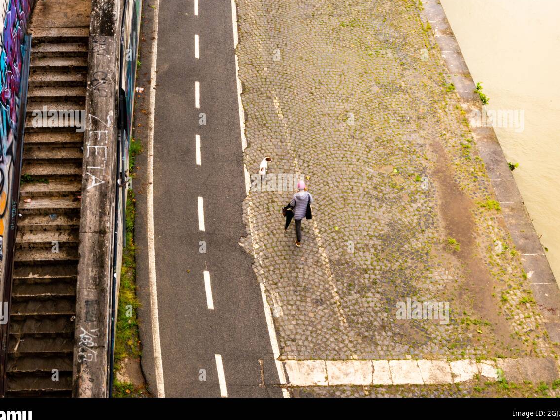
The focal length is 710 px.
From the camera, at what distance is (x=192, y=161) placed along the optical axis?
55.5 ft

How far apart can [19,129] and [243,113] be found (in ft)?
21.0

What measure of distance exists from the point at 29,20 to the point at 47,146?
2.88m

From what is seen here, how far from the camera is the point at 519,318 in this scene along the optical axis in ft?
49.1

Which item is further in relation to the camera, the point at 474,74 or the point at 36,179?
the point at 474,74

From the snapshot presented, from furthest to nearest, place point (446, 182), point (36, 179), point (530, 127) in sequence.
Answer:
point (530, 127) > point (446, 182) > point (36, 179)

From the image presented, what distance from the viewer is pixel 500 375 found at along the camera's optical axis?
14.0 m

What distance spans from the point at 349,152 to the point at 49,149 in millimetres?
7431

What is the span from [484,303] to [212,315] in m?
5.80

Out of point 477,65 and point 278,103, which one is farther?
point 477,65

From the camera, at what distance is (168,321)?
45.9 feet

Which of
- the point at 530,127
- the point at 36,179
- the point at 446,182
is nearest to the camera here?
the point at 36,179

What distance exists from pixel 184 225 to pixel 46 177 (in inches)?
135

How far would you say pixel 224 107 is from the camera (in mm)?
18308

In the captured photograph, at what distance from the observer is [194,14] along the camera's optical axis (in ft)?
68.8

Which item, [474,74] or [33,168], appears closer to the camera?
[33,168]

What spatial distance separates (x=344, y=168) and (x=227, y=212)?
127 inches

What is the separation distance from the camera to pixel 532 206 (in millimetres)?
18431

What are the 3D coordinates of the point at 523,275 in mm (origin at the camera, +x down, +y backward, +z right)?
(1463, -15725, 5405)

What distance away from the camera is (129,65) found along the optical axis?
662 inches

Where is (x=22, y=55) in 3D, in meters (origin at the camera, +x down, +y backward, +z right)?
(-2.97, -13.54, -4.94)

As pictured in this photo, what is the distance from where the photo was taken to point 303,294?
48.4 feet
